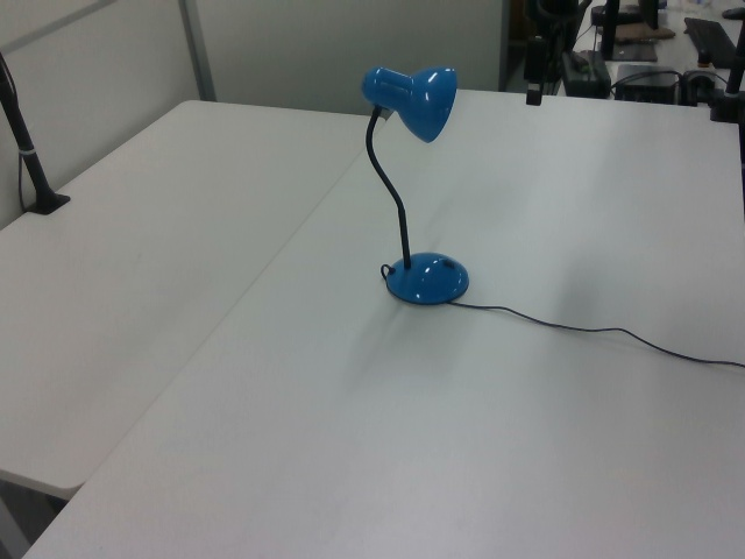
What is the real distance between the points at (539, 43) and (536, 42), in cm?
0.5
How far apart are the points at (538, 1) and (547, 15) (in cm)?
2.3
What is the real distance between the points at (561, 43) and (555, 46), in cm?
4.9
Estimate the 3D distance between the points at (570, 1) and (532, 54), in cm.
8.4
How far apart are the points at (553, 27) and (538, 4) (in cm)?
4.0
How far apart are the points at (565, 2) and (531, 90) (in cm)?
12.2
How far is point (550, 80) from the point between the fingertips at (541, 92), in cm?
4.3
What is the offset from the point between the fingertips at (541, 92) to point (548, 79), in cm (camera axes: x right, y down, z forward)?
1.8, -2.7, 2.9
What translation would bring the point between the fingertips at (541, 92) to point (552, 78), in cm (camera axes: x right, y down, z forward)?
2.2, -2.8, 2.5
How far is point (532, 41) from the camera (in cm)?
96.5
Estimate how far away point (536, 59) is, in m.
0.974
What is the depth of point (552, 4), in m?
0.958
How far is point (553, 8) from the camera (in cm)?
96.0
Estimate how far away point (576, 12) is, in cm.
97.8
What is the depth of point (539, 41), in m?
0.962
